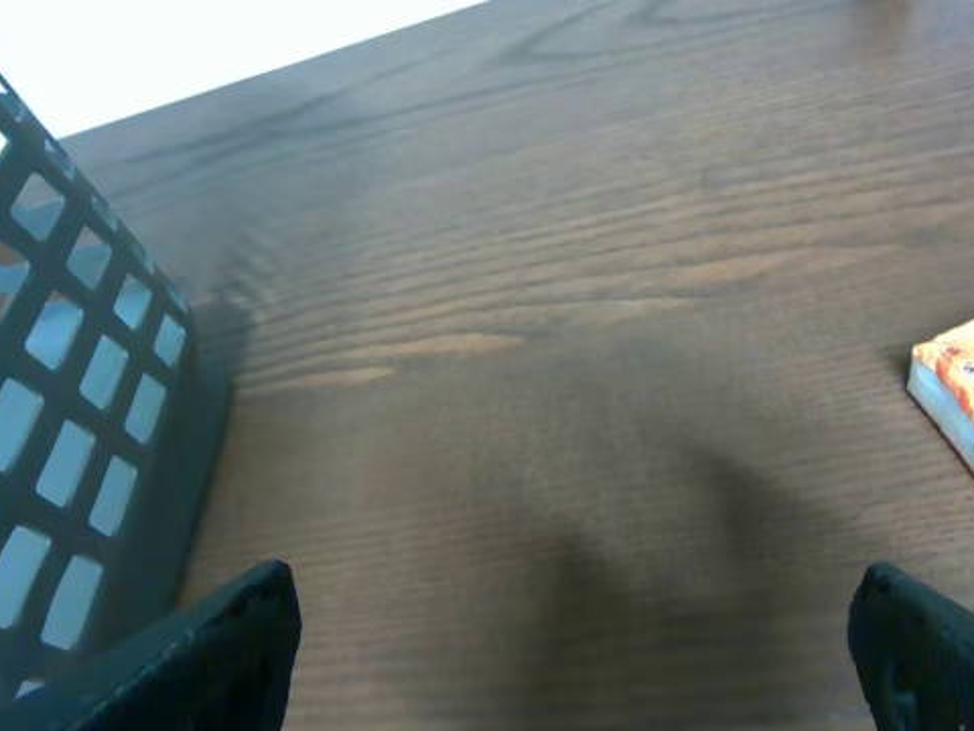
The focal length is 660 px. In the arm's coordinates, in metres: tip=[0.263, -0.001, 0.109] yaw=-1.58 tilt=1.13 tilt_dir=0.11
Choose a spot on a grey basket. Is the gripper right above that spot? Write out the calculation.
Grey basket: at (70, 399)
Going straight down, the gripper lands: below the picture
Gap right in the picture ≈ -0.174 m
Gap up in the picture ≈ 0.088 m
Picture right, in the arm's axes = (cos(yaw), sin(yaw)) = (cos(-1.58), sin(-1.58)) = (-0.009, -1.000)
Picture up, in the arm's axes = (-sin(yaw), cos(yaw)) = (1.000, -0.009)
Move = gap right × picture right + gap up × picture up = -0.174 × (-0.009, -1.000) + 0.088 × (1.000, -0.009) = (0.090, 0.173) m
New position = tip + move = (0.263, -0.001) + (0.090, 0.173) = (0.353, 0.172) m
Distance to move = √(0.090² + 0.173²) = 0.195 m
Lined up (within 0.02 m)? 0.195 ≥ 0.02, so no
